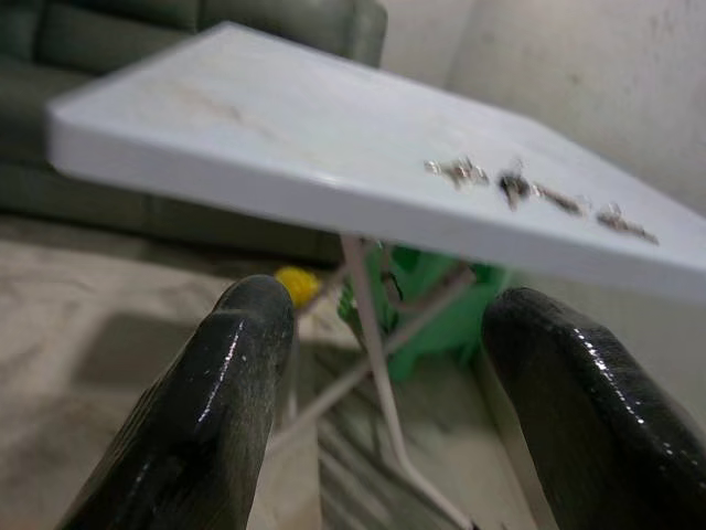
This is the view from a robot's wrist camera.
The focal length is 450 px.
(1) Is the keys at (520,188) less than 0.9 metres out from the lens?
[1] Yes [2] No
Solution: 1
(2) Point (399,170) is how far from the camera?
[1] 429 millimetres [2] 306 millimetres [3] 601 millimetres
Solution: 1
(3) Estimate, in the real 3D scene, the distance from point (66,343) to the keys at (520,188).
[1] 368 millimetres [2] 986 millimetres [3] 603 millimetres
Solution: 2
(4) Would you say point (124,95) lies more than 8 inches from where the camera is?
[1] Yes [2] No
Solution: 1
